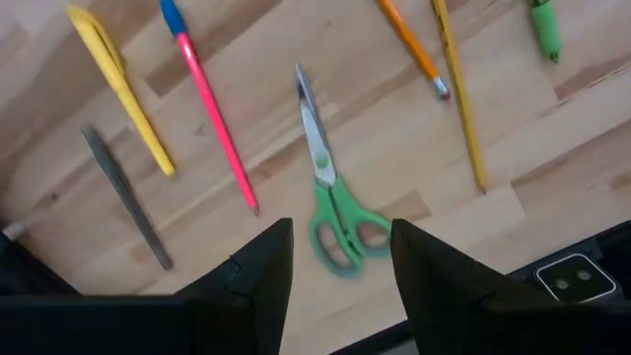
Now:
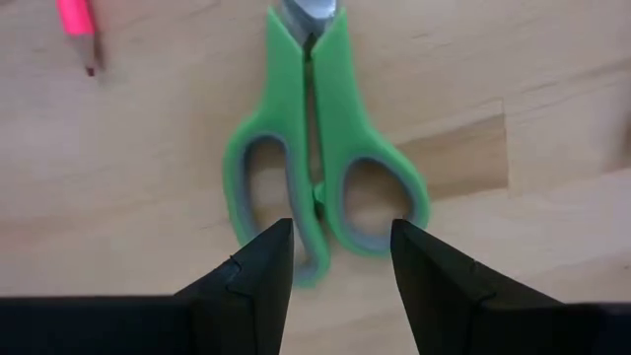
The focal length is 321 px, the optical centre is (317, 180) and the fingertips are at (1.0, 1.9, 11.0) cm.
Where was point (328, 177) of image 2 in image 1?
[350, 231]
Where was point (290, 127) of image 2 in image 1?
[329, 215]
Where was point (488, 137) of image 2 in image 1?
[413, 199]
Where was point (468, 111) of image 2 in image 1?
[400, 192]
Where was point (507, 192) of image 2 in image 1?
[432, 217]
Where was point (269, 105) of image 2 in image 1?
[319, 209]
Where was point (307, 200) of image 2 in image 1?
[344, 241]
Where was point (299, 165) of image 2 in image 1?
[337, 229]
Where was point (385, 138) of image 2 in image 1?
[368, 211]
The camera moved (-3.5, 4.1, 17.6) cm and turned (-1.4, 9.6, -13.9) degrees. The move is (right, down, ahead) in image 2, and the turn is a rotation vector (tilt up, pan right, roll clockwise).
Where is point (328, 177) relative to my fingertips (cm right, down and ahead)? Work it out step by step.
In image 1: (350, 231)
Lens distortion: small
Without the rotation = (350, 231) rotated by (1.4, -9.6, 13.9) degrees = (284, 223)
Parallax in y = 223 - 177 = 46 px
Pixels from centre = 223 - 180 = 43 px
Depth = (focal length * move down - pixels from centre * move ahead) / parallax = (321 * 4.1 - 43 * 17.6) / 46 = (1316.1 - 756.8) / 46 = 559.3 / 46 = 12.2 cm
Right of the camera = (x - centre x) * depth / focal length = (328 - 317) * 12.2 / 321 = 0.4 cm
Down from the camera = (y - centre y) * depth / focal length = (177 - 180) * 12.2 / 321 = -0.1 cm
Offset = (right, down, depth) - fingertips = (0.4, -0.1, 12.2) - (1.0, 1.9, 11.0) = (-0.6, -2.0, 1.2) cm
If I closed now, would that point be between the fingertips? no
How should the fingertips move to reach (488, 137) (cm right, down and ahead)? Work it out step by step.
In image 1: (413, 199)
Lens distortion: small
Without the rotation = (413, 199) rotated by (1.4, -9.6, 13.9) degrees = (351, 206)
Parallax in x = 351 - 488 = -137 px
Pixels from centre = 351 - 317 = 34 px
Depth = (focal length * move right - pixels from centre * move ahead) / parallax = (321 * (-3.5) - 34 * 17.6) / (-137) = (-1123.5 - 598.4) / (-137) = -1721.9 / (-137) = 12.6 cm
Right of the camera = (x - centre x) * depth / focal length = (488 - 317) * 12.6 / 321 = 6.7 cm
Down from the camera = (y - centre y) * depth / focal length = (137 - 180) * 12.6 / 321 = -1.7 cm
Offset = (right, down, depth) - fingertips = (6.7, -1.7, 12.6) - (1.0, 1.9, 11.0) = (5.7, -3.6, 1.6) cm
If I closed now, would that point be between the fingertips? no
